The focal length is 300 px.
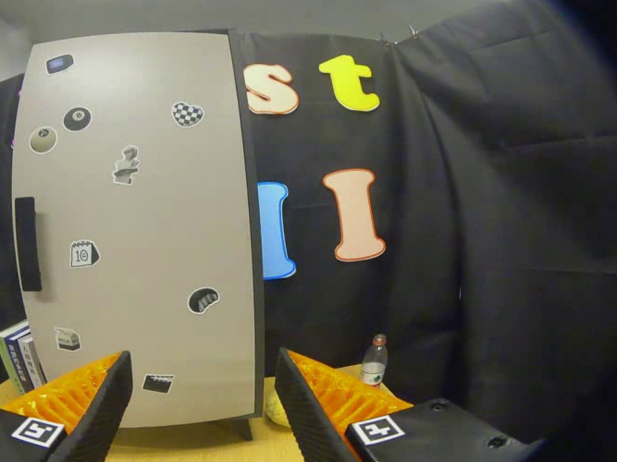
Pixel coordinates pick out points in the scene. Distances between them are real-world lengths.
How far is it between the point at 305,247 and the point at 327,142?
1.155 ft

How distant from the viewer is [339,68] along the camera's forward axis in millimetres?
892

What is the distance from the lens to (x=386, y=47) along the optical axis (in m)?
0.933

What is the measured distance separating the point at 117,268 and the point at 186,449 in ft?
1.415

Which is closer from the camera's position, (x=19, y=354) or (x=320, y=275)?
(x=19, y=354)

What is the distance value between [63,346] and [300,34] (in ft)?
3.935

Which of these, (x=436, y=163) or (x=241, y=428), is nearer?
(x=241, y=428)

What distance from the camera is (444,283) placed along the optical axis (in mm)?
847

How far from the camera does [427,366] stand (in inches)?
33.18

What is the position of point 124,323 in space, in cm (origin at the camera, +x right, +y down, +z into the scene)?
(-20.0, 12.3, 27.9)

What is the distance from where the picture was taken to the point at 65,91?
0.242 m

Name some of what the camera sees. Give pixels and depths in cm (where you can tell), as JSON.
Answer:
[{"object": "clear plastic bottle", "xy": [374, 361]}, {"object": "dark vertical handle", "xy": [29, 245], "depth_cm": 21.8}, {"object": "tall pale shoe cabinet", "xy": [141, 245], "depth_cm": 29.0}]

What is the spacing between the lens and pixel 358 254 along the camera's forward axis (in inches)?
33.85

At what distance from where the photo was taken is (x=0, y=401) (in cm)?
31.1

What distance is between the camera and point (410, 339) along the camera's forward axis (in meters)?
0.859

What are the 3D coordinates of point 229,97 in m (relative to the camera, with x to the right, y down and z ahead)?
(-0.086, -0.192, 0.335)

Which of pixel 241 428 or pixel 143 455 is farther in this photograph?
pixel 241 428

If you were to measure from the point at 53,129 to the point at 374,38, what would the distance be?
1.172 meters
